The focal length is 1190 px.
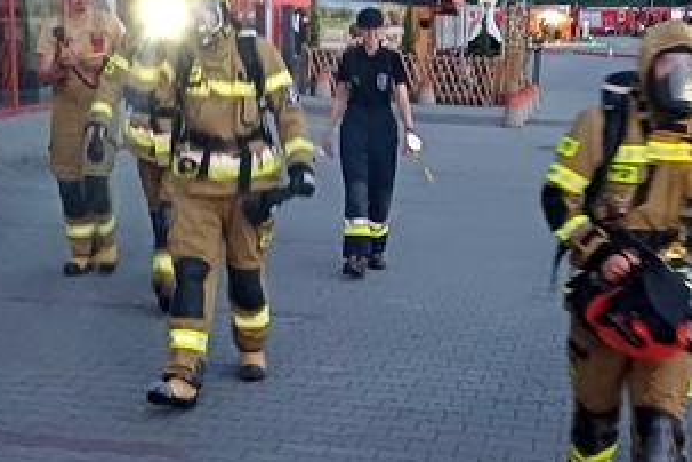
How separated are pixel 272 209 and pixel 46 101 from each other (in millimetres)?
15696

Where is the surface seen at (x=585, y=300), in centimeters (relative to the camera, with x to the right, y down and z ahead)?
(77, 22, 377)

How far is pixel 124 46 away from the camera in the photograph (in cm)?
745

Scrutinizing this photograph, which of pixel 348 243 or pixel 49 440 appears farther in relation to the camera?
pixel 348 243

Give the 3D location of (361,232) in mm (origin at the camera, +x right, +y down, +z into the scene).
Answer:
(115, 8, 8343)

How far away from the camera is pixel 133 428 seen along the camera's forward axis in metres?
5.26

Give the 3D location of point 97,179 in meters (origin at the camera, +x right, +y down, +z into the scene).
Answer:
(-1.58, -0.33, 7.82)

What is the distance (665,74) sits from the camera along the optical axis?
3712 mm

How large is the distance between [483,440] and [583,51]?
57860 mm

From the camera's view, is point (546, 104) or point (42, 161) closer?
point (42, 161)

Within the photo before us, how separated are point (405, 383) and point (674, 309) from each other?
251cm

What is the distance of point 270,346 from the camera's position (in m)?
6.57

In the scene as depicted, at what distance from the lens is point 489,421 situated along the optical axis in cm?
537

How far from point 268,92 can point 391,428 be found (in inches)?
65.0

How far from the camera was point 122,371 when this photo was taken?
19.9 ft

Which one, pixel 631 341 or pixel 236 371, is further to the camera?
pixel 236 371

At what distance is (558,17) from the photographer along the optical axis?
70812mm

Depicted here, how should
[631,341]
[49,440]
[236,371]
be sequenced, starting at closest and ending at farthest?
1. [631,341]
2. [49,440]
3. [236,371]

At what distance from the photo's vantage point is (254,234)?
5665 millimetres

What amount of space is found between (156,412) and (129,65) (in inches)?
78.1

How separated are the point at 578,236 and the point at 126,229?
6817 millimetres

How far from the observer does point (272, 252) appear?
30.4ft

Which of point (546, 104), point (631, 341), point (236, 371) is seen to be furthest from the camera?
point (546, 104)
